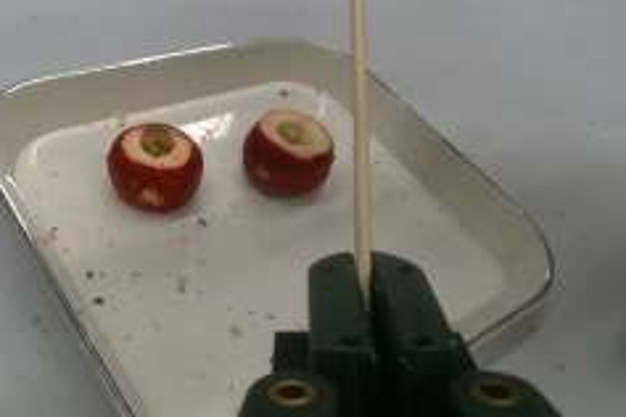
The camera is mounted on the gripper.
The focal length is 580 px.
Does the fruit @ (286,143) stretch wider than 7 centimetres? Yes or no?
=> no
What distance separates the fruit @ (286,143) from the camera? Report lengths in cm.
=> About 19.0 centimetres.
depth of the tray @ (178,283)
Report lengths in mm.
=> The camera is 169 millimetres from the tray @ (178,283).
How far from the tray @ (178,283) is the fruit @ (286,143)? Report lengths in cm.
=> I'd say 5.9 centimetres.
